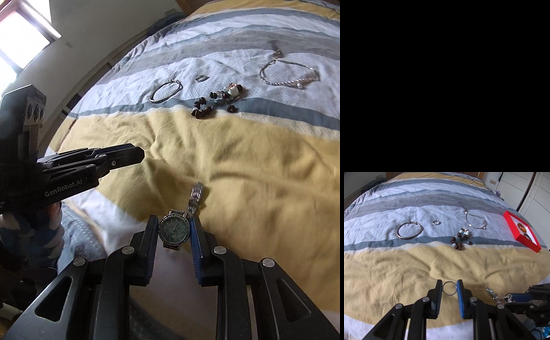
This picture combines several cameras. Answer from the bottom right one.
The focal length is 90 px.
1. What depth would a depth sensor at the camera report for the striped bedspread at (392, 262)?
157 mm
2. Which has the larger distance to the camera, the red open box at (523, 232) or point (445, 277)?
the red open box at (523, 232)
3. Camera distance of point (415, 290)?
135 mm
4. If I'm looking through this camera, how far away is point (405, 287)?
135 mm
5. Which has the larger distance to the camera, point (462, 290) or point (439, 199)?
point (439, 199)
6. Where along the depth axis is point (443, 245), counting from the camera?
198 mm
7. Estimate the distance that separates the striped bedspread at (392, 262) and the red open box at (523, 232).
580 mm
